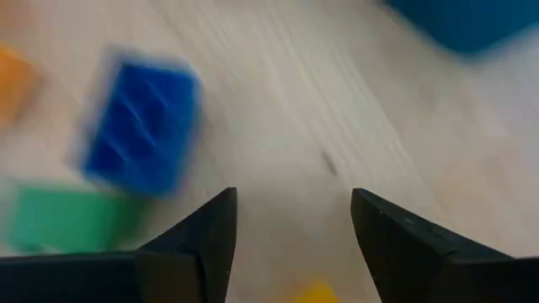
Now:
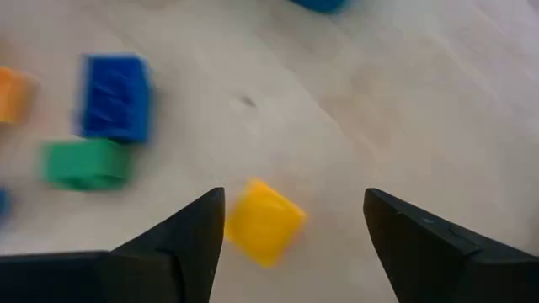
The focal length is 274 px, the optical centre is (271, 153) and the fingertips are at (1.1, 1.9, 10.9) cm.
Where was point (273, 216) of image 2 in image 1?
out of view
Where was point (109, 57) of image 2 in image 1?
[151, 66]
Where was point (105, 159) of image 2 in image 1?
[101, 227]
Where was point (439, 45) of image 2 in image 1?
out of view
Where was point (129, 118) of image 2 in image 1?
[154, 162]
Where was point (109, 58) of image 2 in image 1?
[149, 67]
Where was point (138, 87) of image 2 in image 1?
[180, 119]
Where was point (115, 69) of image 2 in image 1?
[154, 84]
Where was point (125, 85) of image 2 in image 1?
[161, 111]
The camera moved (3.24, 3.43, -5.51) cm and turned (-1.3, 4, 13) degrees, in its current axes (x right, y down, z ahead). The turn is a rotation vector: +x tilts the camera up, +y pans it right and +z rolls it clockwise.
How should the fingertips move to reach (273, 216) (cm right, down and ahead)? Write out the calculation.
Same point in image 1: out of view, so can't triangulate
Depth ≈ 15.3 cm
Right of the camera = (x − centre x) × depth / focal length = (273 − 271) × 15.3 / 274 = 0.1 cm
Down from the camera = (y − centre y) × depth / focal length = (216 − 153) × 15.3 / 274 = 3.5 cm
Offset = (right, down, depth) − fingertips = (0.1, 3.5, 15.3) − (1.1, 1.9, 10.9) = (-1.0, 1.6, 4.4) cm
Would closing now pinch that exact spot? no
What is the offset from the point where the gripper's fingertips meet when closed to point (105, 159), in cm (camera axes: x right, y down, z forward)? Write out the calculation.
Same point in image 1: (101, 227)
Lens distortion: small
Corrected for the turn = (101, 227) rotated by (1.3, -4, -13) degrees = (96, 263)
Disparity in y = 263 − 159 = 104 px
Pixels from centre = 263 − 153 = 110 px
Depth = (focal length × move down − pixels from centre × move ahead) / disparity = (274 × 3.43 − 110 × (-5.51)) / 104 = (939.82 − (-606.1)) / 104 = 1545.92 / 104 = 14.9 cm
Right of the camera = (x − centre x) × depth / focal length = (105 − 271) × 14.9 / 274 = -9.0 cm
Down from the camera = (y − centre y) × depth / focal length = (159 − 153) × 14.9 / 274 = 0.3 cm
Offset = (right, down, depth) − fingertips = (-9.0, 0.3, 14.9) − (1.1, 1.9, 10.9) = (-10.1, -1.6, 4.0) cm
Would closing now pinch that exact spot? no
